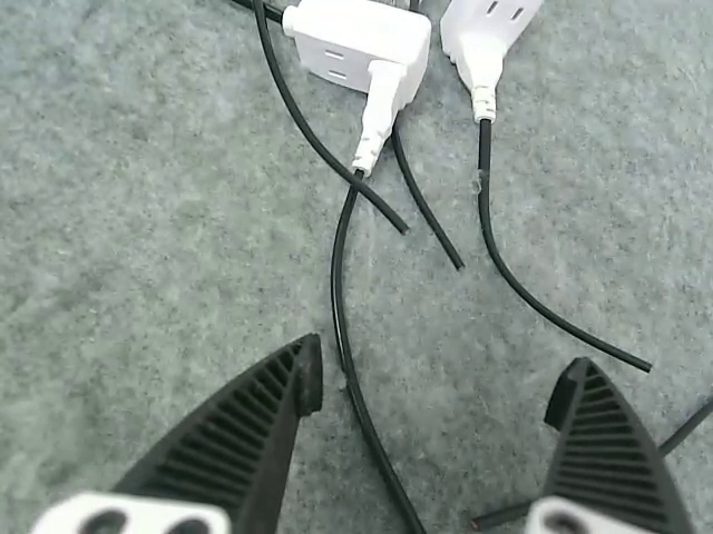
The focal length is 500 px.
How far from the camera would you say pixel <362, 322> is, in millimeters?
roughly 173 mm
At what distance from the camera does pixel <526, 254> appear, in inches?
roughly 7.9 in
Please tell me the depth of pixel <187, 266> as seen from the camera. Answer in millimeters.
roughly 163 mm
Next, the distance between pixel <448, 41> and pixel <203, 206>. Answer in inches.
roughly 5.2 in
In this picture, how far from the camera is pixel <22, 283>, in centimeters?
roughly 14.8 cm
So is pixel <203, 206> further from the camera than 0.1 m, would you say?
yes
